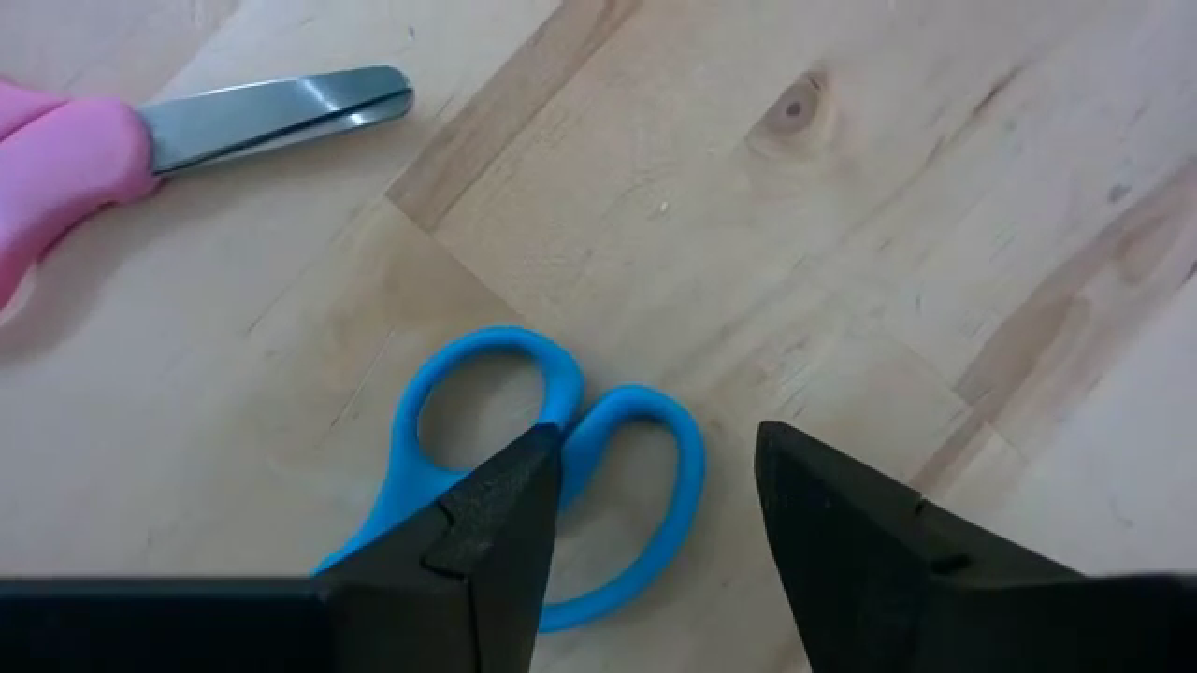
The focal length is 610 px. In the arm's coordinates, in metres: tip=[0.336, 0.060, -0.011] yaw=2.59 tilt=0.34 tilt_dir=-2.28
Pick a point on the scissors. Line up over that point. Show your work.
Scissors: pixel (418, 479)
Going straight down, the gripper lands at: (653, 439)
Error right in the picture ≈ -0.044 m
Error up in the picture ≈ -0.006 m
Picture right, in the arm's axes = (cos(yaw), sin(yaw)) = (cos(2.59), sin(2.59)) = (-0.852, 0.524)
Picture up, in the arm's axes = (-sin(yaw), cos(yaw)) = (-0.524, -0.852)
Move = error right × picture right + error up × picture up = -0.044 × (-0.852, 0.524) + (-0.006) × (-0.524, -0.852) = (0.041, -0.018) m
New position = tip + move = (0.336, 0.060) + (0.041, -0.018) = (0.377, 0.042) m
Distance to move = √(0.041² + (-0.018)²) = 0.045 m
Already lined up (within 0.02 m)? 0.045 ≥ 0.02, so no
